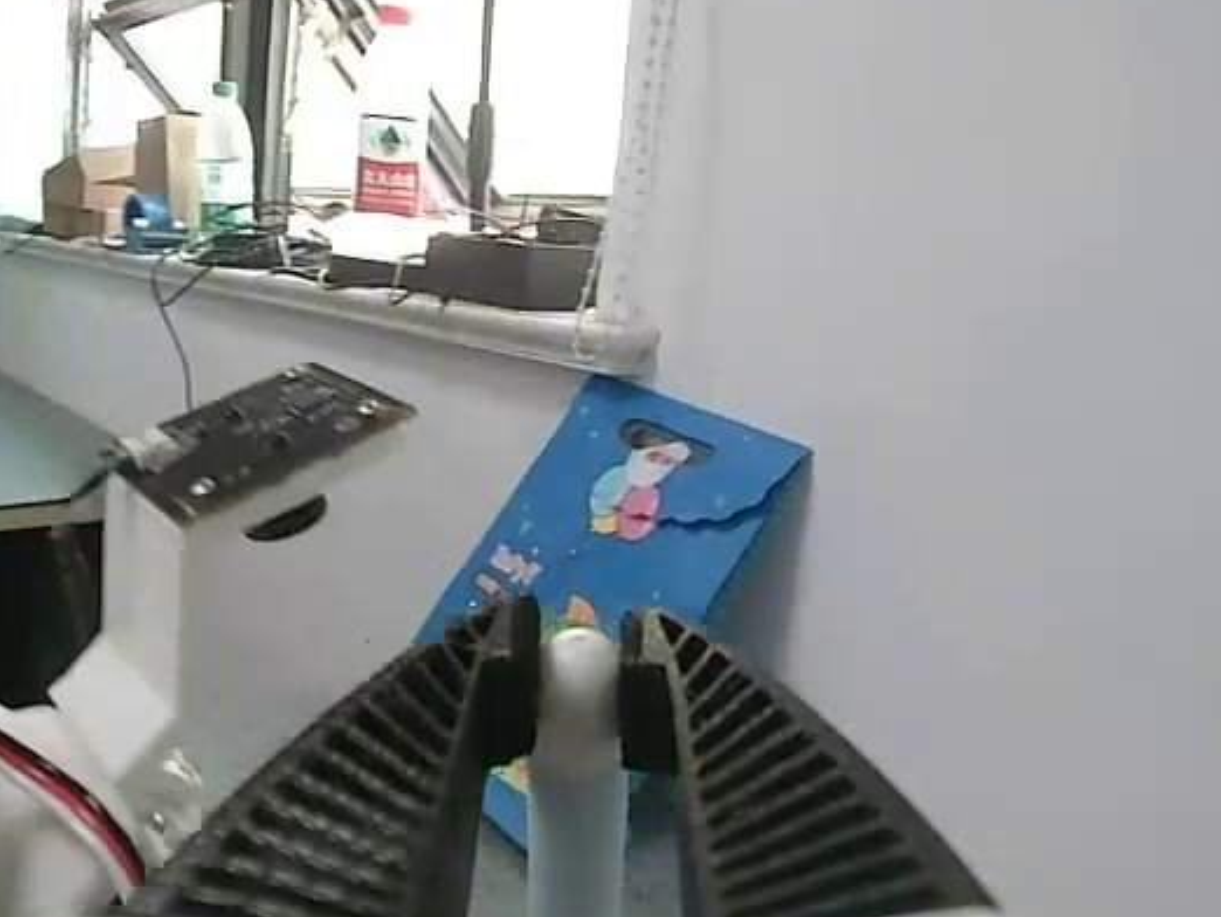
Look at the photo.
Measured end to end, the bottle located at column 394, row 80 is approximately 18.8 centimetres.
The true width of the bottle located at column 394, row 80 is 6.6 centimetres.
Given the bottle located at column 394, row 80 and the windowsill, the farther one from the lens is the bottle.
